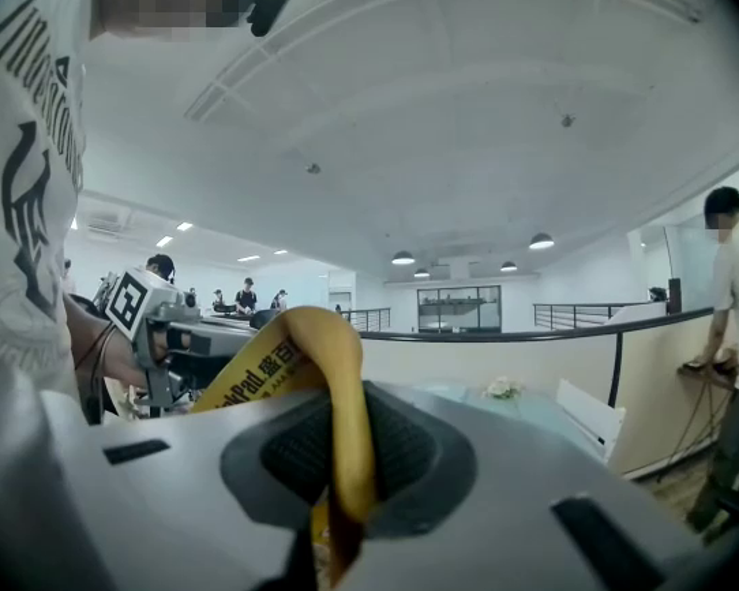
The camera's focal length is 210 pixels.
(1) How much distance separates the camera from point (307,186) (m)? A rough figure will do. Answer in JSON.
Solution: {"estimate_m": 3.21}
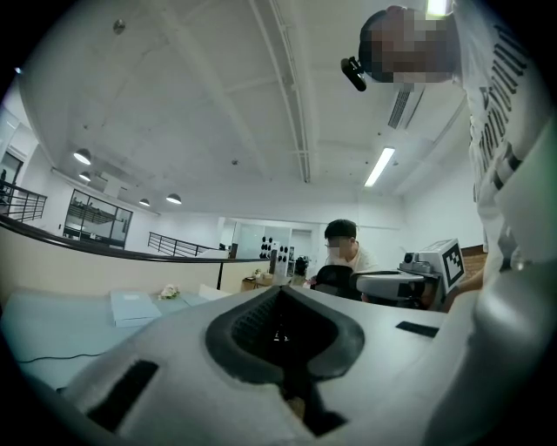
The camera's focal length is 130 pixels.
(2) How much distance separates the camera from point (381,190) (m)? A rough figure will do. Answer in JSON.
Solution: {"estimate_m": 3.26}
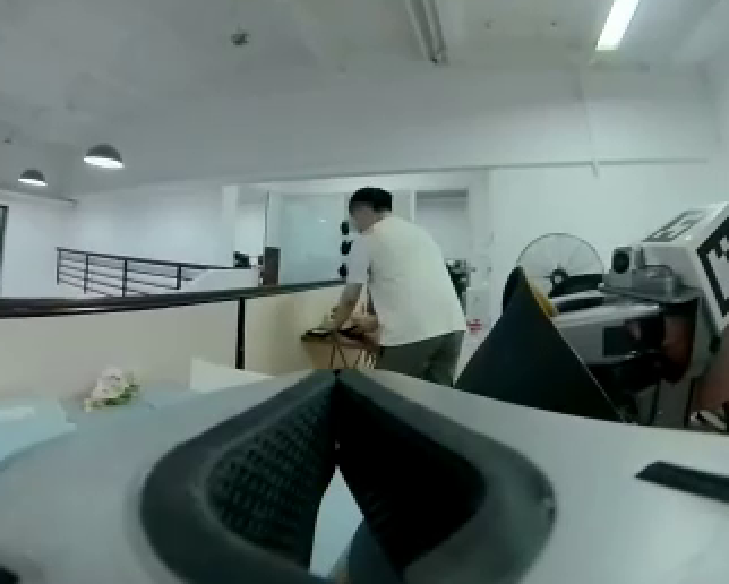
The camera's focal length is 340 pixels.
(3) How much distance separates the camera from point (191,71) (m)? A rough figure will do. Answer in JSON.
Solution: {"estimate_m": 3.40}
